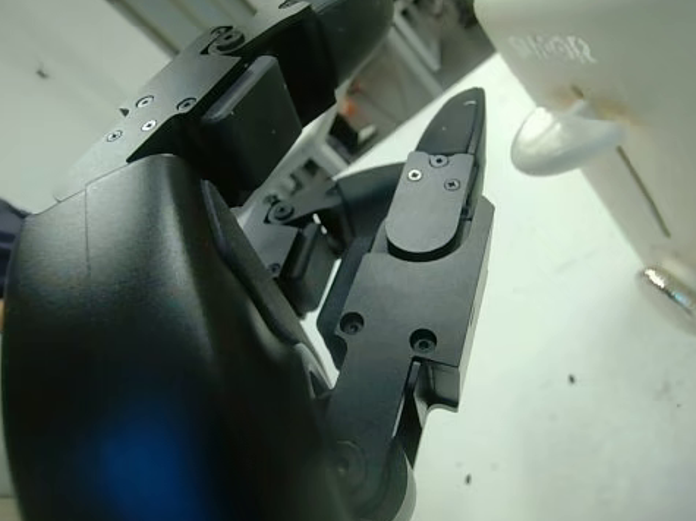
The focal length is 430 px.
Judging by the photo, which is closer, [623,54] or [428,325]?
[428,325]

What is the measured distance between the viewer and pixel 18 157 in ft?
6.703

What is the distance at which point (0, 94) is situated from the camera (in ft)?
6.929

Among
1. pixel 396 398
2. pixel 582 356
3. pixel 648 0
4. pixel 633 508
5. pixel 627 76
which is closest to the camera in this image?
pixel 396 398

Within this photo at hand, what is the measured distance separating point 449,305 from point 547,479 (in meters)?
0.219

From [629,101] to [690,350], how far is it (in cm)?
17.0

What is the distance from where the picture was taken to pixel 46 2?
8.269ft

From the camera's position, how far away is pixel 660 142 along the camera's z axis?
0.134 m

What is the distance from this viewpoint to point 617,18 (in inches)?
4.13

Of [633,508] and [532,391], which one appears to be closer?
[633,508]

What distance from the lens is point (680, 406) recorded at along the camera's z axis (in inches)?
8.54

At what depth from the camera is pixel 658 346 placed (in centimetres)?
24.2

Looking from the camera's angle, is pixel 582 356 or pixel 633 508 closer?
pixel 633 508

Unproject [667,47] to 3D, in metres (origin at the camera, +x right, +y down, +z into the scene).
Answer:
(0.073, -0.049, 0.102)

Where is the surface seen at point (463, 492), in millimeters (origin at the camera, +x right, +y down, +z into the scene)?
(69, 138, 257)

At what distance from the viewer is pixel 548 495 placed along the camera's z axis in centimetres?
22.7

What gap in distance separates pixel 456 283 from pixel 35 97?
111.85 inches

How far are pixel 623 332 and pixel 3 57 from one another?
294.8cm

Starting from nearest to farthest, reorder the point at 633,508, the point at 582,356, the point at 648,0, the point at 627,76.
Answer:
the point at 648,0 → the point at 627,76 → the point at 633,508 → the point at 582,356

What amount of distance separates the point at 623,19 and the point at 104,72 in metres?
3.111

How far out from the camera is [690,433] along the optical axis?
20.6cm

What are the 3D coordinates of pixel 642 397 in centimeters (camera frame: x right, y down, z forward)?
(15.5, 7.2, 23.0)

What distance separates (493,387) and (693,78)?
0.225 meters
